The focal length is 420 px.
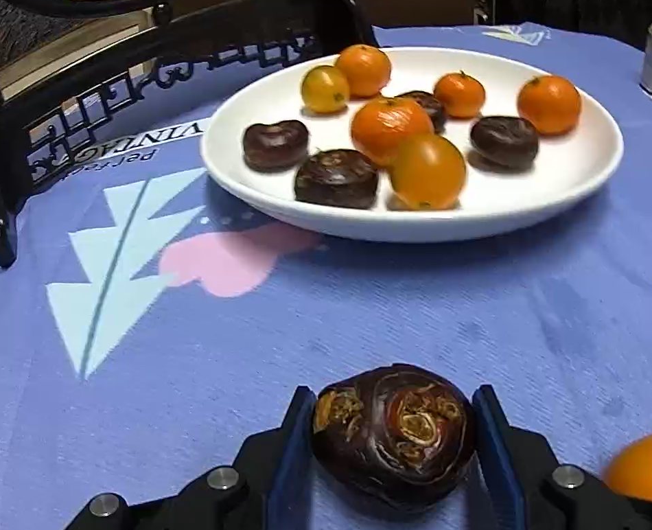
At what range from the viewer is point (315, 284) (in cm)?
18.6

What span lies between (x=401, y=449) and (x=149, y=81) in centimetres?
35.5

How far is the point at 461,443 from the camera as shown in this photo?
9.7cm

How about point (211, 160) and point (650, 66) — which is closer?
point (211, 160)

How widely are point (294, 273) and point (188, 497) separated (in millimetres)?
129

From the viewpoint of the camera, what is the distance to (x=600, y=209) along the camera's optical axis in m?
0.199

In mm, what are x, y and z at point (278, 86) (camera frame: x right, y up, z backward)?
(-41, 137, -307)

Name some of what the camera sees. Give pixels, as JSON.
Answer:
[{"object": "glossy dark-brown water chestnut", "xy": [395, 444]}, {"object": "shallow white ceramic plate", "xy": [541, 198]}]

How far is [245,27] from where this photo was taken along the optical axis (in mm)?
346

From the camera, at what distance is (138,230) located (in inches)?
9.41

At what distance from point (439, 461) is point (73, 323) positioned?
188mm

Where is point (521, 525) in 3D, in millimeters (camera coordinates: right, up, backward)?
(34, -48, -61)

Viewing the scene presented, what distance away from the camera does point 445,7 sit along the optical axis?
37.08 inches

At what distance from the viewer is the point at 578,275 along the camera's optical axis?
16.6 centimetres

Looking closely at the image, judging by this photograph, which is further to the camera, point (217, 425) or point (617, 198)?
point (617, 198)

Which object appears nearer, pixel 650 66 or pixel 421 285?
pixel 421 285

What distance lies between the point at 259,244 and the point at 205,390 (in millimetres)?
83

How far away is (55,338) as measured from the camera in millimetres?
185
